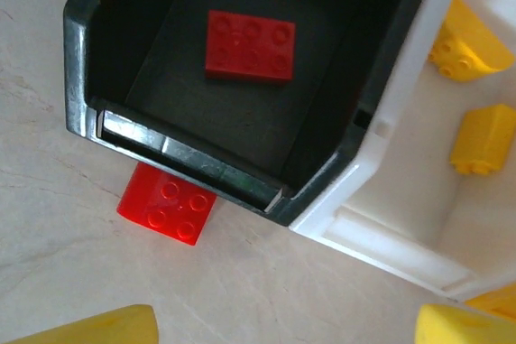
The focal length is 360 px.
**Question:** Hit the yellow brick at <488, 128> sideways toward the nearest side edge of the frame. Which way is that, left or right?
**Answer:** right

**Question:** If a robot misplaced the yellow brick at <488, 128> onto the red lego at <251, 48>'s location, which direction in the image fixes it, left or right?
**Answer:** right

